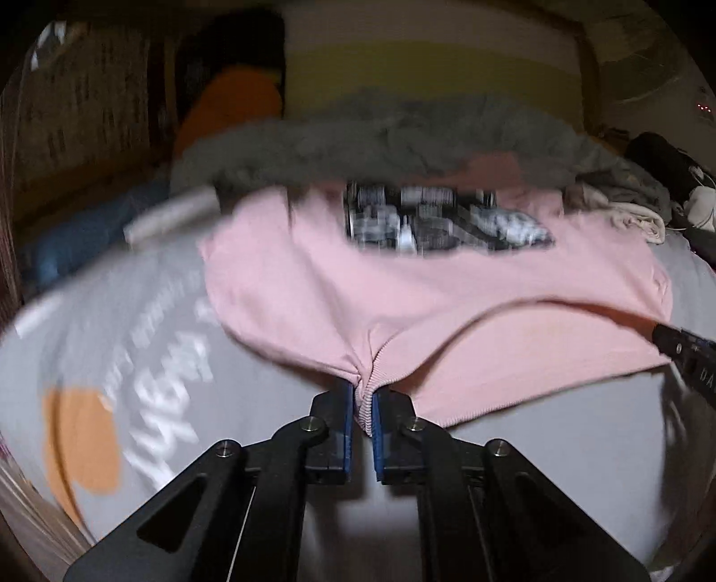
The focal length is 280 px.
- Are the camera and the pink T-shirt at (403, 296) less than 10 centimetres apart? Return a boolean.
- False
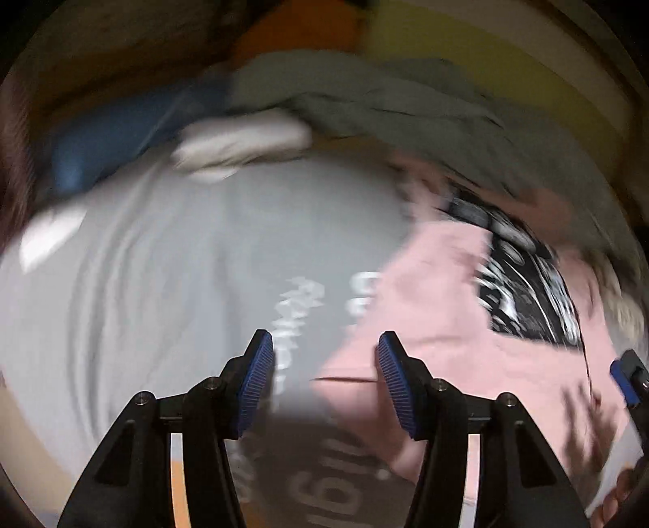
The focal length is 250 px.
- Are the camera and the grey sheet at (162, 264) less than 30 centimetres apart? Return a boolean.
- True
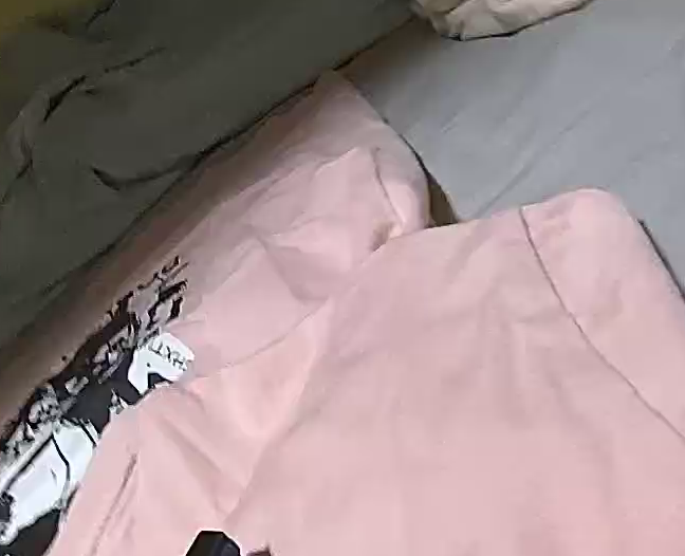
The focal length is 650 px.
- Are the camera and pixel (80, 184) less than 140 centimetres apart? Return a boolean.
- True
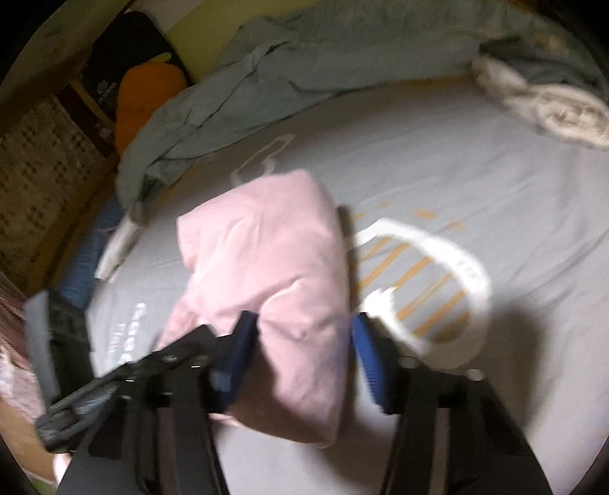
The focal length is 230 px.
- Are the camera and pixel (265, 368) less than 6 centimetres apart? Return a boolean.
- False
